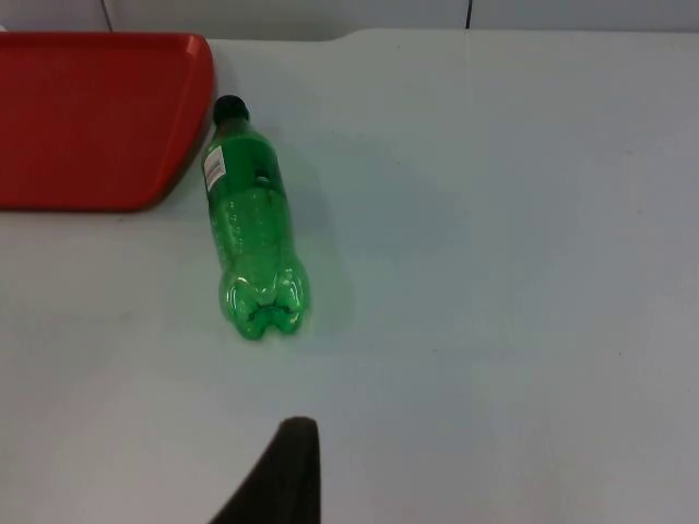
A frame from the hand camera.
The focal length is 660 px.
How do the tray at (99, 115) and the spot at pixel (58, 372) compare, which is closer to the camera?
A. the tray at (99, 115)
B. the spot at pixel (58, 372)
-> B
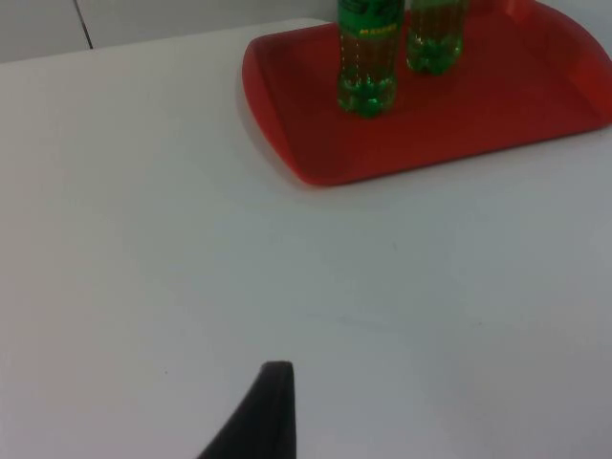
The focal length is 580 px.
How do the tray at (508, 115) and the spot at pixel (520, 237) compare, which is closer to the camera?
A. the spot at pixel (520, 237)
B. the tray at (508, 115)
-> A
